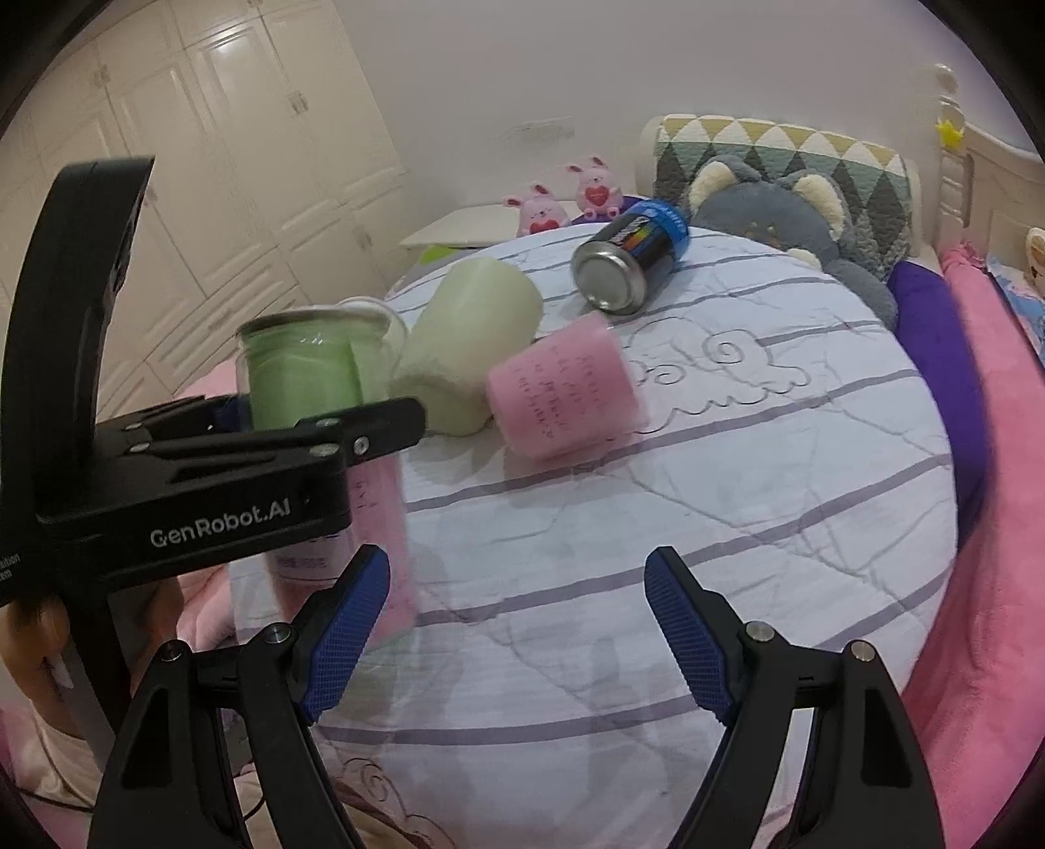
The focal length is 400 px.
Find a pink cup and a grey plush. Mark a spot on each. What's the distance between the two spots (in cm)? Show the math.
Pink cup: pixel (560, 396), depth ≈ 18.8 cm
Grey plush: pixel (759, 210), depth ≈ 61.0 cm
Difference in the image plane ≈ 66.8 cm
Depth difference = 61.0 − 18.8 = 42.2 cm
Total distance = √(difference in the image plane² + depth difference²) = √(66.8² + 42.2²) = 79.0 cm
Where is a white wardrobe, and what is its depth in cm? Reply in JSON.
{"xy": [277, 202], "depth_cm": 136.8}
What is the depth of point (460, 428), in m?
0.239
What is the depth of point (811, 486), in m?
0.160
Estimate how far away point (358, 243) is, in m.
1.758
